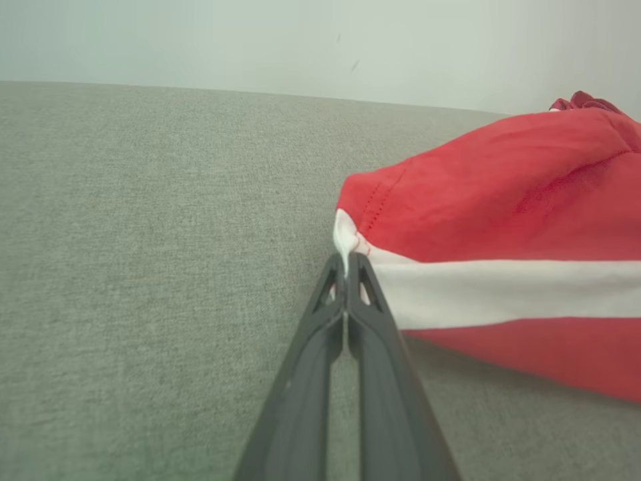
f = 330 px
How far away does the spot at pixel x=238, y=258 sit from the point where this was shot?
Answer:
That's 16 cm.
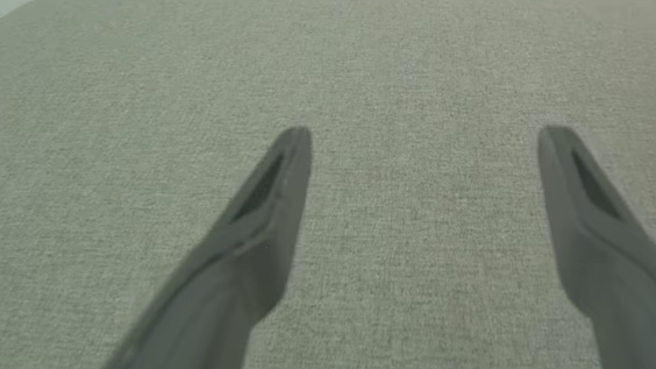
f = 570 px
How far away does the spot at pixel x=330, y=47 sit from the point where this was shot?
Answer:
That's 35 cm.
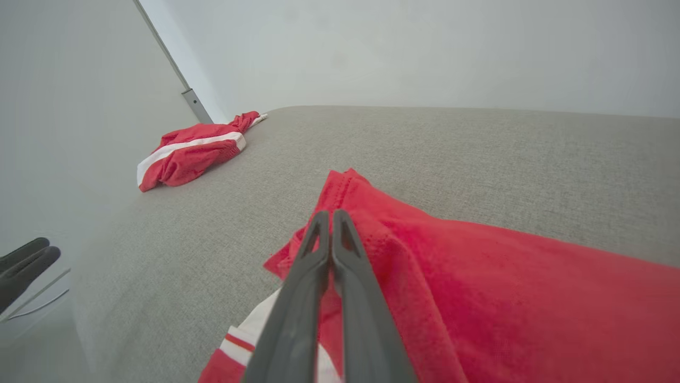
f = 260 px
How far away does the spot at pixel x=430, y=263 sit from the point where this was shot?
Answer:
That's 15 cm.
